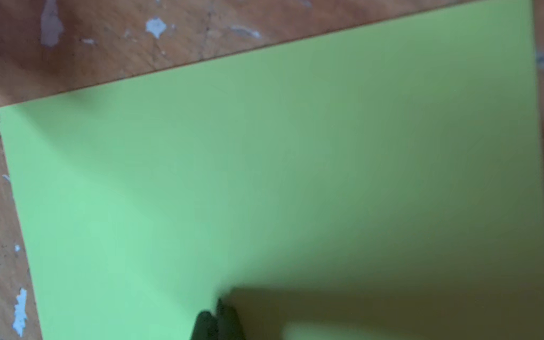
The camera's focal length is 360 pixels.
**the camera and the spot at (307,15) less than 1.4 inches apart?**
no

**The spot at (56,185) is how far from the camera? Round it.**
4 inches

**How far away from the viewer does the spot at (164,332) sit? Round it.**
4 inches

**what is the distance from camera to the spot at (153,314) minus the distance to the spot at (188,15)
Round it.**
1 inch

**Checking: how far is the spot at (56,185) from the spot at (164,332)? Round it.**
2 inches

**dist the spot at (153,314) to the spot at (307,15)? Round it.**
4 inches

